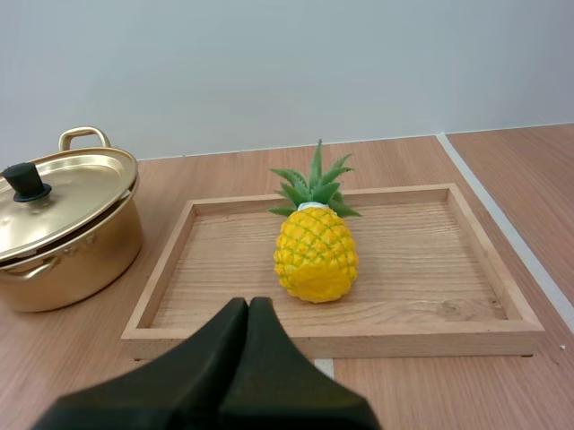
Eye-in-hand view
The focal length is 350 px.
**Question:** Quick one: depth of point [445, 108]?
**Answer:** about 43.6 cm

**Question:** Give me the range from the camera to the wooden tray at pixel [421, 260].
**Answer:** about 27.3 cm

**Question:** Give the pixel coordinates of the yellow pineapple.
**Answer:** [316, 256]

